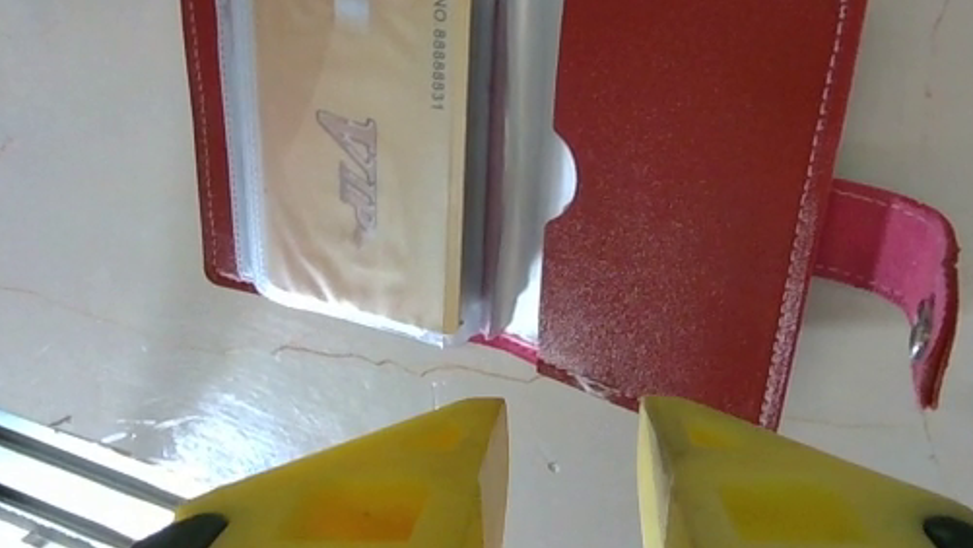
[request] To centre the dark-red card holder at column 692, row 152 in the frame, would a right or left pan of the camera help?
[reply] right
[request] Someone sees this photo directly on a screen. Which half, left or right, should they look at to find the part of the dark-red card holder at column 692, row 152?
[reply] right
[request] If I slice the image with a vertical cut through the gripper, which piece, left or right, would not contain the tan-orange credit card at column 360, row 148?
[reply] right
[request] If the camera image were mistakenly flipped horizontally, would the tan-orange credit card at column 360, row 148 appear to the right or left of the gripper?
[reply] right
